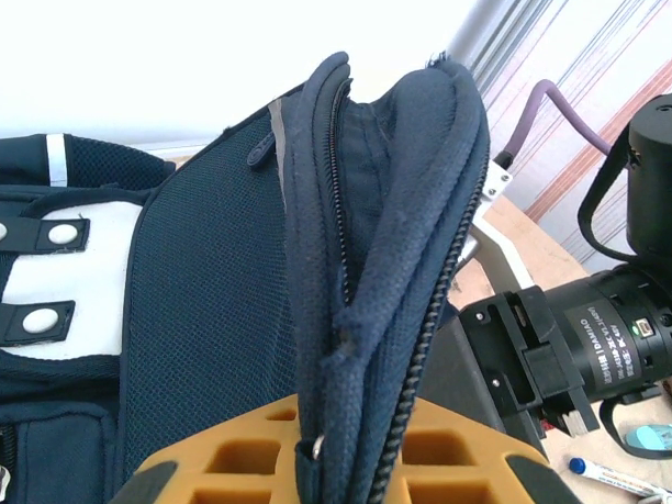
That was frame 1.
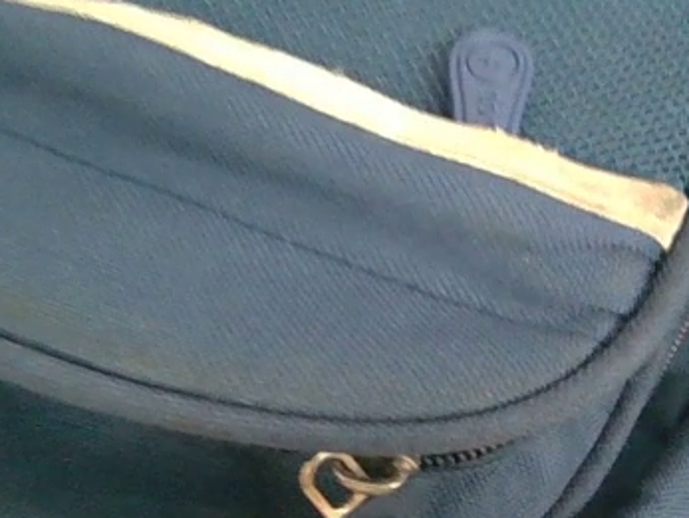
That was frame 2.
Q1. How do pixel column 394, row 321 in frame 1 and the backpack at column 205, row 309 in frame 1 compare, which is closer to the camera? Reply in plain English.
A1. Pixel column 394, row 321 in frame 1 is nearer the lens.

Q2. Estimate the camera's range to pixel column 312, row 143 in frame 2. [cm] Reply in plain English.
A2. The depth is 10.2 cm.

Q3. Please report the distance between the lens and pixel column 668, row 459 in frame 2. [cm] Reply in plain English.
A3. Somewhere near 14.9 cm.

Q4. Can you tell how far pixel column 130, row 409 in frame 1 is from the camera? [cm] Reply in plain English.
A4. The depth is 17.2 cm.

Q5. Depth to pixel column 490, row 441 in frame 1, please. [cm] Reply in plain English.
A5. Estimated at 6.7 cm.

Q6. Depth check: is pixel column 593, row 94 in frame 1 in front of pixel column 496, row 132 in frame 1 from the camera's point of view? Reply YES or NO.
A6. YES

